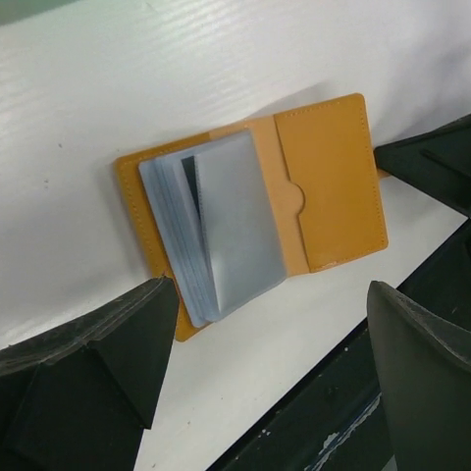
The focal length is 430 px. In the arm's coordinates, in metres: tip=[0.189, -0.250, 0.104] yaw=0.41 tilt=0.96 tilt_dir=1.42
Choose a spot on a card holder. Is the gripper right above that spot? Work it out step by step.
Card holder: pixel (310, 139)
Going straight down, the gripper lands at: (170, 254)
Offset right in the picture ≈ 0.088 m
Offset up in the picture ≈ 0.064 m
Picture right, in the arm's axes = (cos(yaw), sin(yaw)) = (cos(0.41), sin(0.41)) = (0.917, 0.399)
Picture up, in the arm's axes = (-sin(yaw), cos(yaw)) = (-0.399, 0.917)
Move = offset right × picture right + offset up × picture up = 0.088 × (0.917, 0.399) + 0.064 × (-0.399, 0.917) = (0.055, 0.094) m
New position = tip + move = (0.189, -0.250) + (0.055, 0.094) = (0.244, -0.156) m
Length of the move = √(0.055² + 0.094²) = 0.109 m
Lined up (within 0.02 m)? 0.109 ≥ 0.02, so no
